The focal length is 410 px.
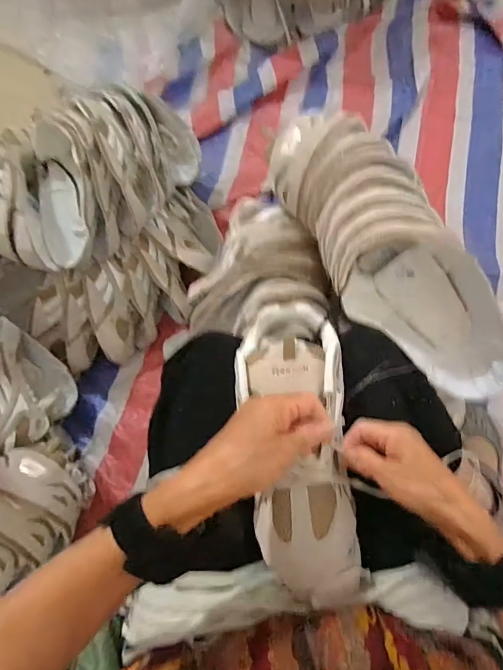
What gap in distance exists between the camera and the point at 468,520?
29.0 cm

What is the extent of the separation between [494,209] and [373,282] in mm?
510

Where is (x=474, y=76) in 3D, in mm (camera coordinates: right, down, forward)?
(559, -646, 946)

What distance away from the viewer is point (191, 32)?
114.6cm

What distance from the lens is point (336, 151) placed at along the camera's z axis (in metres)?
0.512

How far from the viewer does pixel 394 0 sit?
1.054 metres

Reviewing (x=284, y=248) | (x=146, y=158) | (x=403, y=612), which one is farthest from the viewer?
(x=146, y=158)

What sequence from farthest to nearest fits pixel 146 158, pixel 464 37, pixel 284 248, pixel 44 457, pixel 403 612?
pixel 464 37 → pixel 146 158 → pixel 44 457 → pixel 284 248 → pixel 403 612

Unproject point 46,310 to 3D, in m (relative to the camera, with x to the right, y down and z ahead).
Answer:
(-0.359, -0.045, 0.796)

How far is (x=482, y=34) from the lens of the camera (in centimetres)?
96.5

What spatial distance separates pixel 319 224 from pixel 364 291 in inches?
4.24

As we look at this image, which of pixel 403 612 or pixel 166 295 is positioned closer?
pixel 403 612

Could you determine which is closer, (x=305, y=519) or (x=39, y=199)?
(x=305, y=519)

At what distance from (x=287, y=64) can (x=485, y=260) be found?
2.288ft

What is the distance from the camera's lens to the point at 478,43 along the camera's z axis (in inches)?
38.05

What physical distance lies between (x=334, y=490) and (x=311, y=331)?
0.554 ft

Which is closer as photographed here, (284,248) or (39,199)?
(284,248)

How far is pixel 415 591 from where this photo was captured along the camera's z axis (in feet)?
1.147

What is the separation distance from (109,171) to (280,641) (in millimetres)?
708

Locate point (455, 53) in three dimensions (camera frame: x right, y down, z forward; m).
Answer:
(0.523, -0.718, 0.973)

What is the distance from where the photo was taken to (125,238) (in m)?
0.791

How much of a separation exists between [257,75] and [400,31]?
1.324ft

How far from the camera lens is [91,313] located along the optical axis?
80.0 centimetres
